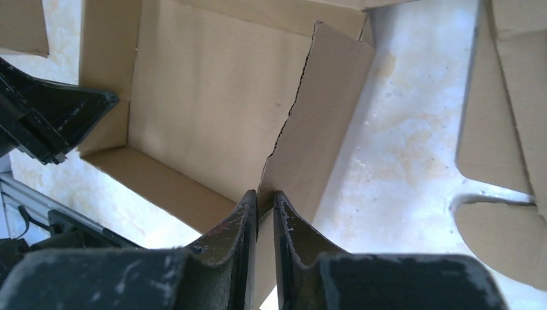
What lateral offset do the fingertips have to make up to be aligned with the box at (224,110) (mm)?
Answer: 45 mm to the left.
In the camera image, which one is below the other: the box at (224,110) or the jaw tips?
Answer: The jaw tips.
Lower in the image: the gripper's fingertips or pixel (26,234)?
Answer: Pixel (26,234).
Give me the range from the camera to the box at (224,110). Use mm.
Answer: 283 mm.
